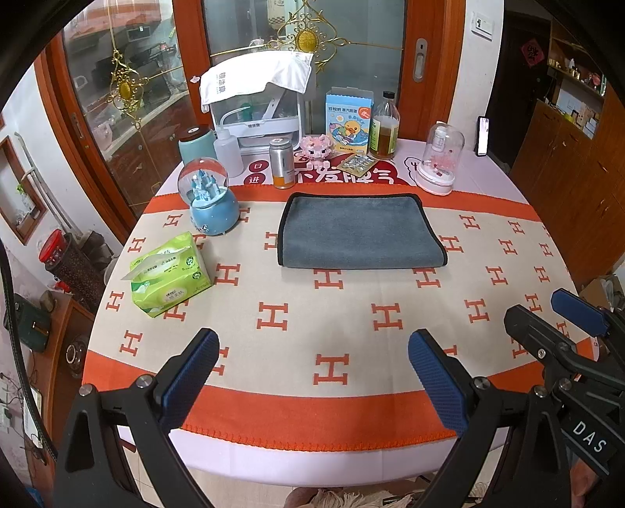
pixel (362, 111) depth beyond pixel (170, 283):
196 millimetres.
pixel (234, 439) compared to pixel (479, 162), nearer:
Pixel (234, 439).
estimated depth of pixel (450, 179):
491 millimetres.
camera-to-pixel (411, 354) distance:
109 millimetres.
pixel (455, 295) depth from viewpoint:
361 millimetres.
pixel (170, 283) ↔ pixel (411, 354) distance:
344 millimetres.
